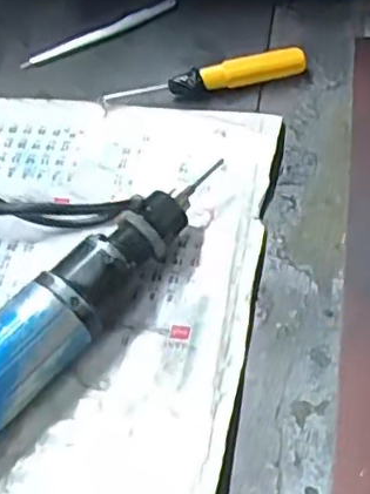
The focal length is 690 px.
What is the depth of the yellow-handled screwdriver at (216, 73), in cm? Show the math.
Opposite edges: (103, 102), (306, 58)
Physical size across the view ≈ 12.6 cm
Size in pixels = √((306 − 103)² + (102 − 58)²) = 208 px
Distance from the camera = focal length × physical size / size in pixels = 690 × 12.6 / 208 = 41.8 cm
